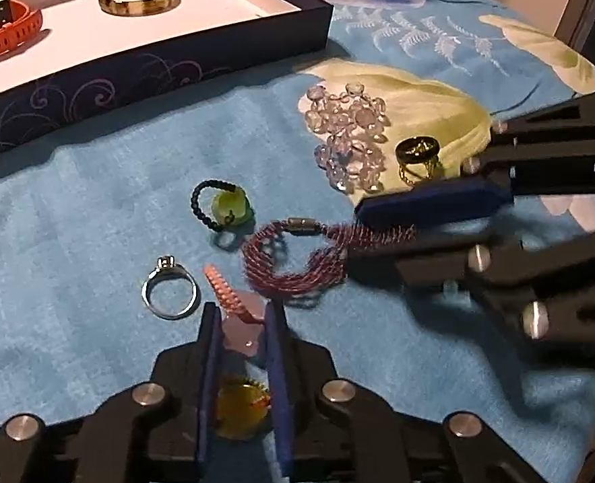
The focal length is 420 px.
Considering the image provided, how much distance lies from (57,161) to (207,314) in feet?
0.352

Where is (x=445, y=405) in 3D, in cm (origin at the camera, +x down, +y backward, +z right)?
(5.6, -12.7, 5.1)

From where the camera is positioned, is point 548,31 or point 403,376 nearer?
point 403,376

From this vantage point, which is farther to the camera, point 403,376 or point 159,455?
point 403,376

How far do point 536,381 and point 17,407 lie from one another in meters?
0.182

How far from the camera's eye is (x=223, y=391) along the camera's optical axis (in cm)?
11.1

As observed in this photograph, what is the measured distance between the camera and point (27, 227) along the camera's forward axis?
13.6 cm

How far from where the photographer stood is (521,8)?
124.7 centimetres

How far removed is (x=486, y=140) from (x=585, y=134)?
94 mm

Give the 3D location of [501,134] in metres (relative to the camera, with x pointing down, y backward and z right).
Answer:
(-0.041, -0.150, 0.084)

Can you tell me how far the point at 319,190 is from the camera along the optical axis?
17.6cm

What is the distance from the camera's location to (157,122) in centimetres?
18.5

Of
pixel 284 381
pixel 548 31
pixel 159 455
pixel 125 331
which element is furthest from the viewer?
pixel 548 31

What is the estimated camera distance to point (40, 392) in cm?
10.3

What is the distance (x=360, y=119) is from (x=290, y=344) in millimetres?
146

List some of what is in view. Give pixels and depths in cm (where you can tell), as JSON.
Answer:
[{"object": "amber pendant", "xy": [242, 408], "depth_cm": 10.9}, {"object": "clear crystal bracelet", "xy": [346, 129]}, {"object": "black cord", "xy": [228, 206]}, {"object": "dark blue tray", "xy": [77, 95], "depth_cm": 16.4}, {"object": "purple bracelet", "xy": [286, 257]}, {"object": "black-and-gold ring", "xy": [420, 156]}]

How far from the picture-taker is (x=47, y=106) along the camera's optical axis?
6.18 inches

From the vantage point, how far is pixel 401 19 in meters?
0.317
